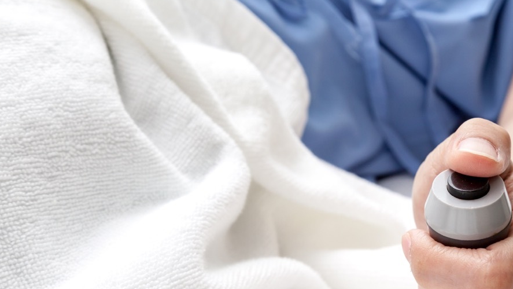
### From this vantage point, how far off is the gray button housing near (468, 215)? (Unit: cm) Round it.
Maybe 35 cm.

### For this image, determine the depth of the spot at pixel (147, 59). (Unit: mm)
It's about 454 mm away.

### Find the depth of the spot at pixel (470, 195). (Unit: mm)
Estimated at 352 mm.

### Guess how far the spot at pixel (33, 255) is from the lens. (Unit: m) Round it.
It's about 0.39 m away.

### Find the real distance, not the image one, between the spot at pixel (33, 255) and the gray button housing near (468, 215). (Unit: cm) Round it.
My estimate is 18 cm.

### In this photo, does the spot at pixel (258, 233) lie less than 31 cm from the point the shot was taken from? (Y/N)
N

